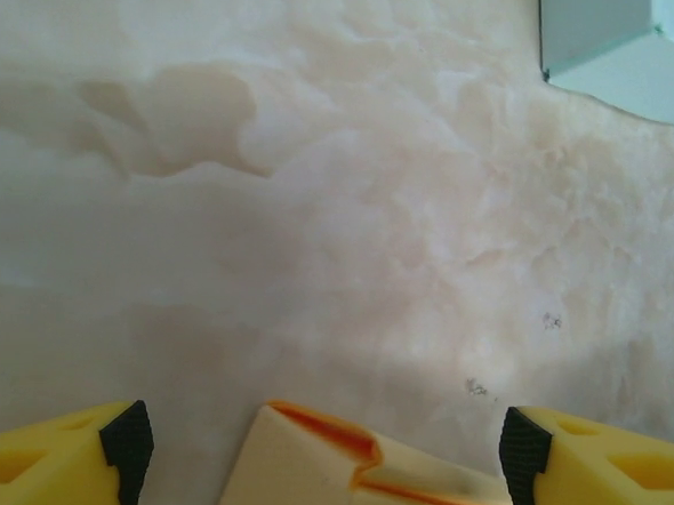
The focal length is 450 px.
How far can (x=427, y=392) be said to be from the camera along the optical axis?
147 mm

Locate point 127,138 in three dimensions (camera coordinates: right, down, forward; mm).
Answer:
(-46, -25, 97)

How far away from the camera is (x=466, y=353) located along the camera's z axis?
0.16 m

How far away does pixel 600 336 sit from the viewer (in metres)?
0.21

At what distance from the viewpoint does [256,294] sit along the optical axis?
11.4 centimetres

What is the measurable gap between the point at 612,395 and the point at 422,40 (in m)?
0.19

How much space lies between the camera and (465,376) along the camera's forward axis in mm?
158

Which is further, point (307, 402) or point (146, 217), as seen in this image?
point (307, 402)

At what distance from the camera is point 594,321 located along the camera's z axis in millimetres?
209

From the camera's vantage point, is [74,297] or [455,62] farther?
[455,62]

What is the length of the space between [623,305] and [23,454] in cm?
24.9

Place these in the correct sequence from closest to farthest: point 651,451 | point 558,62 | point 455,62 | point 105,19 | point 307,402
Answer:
point 651,451 < point 105,19 < point 307,402 < point 455,62 < point 558,62

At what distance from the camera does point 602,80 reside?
7.57 inches

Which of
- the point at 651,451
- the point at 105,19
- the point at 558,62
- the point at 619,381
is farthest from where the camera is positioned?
the point at 619,381

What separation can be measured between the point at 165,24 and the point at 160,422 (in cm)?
9.1

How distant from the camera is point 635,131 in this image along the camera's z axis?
239 millimetres

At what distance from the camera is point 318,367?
0.405 feet

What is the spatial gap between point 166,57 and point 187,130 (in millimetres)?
17

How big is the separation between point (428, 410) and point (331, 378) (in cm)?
4.2

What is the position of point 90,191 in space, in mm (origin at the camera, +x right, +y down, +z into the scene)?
(-52, -13, 93)

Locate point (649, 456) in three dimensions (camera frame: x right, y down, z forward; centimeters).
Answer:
(4.9, 3.2, 7.1)

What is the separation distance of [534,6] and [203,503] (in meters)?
0.21

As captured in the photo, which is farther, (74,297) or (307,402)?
(307,402)
